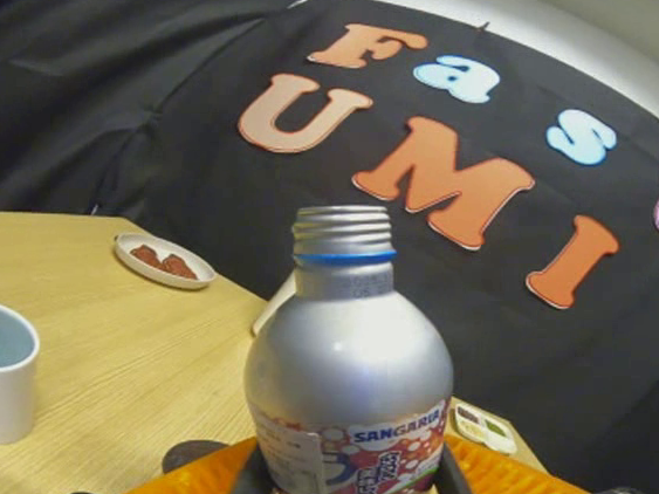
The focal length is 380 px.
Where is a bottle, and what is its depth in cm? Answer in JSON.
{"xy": [349, 357], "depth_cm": 10.0}
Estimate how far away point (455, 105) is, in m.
0.851
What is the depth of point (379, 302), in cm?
10.9
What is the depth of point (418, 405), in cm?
10.2
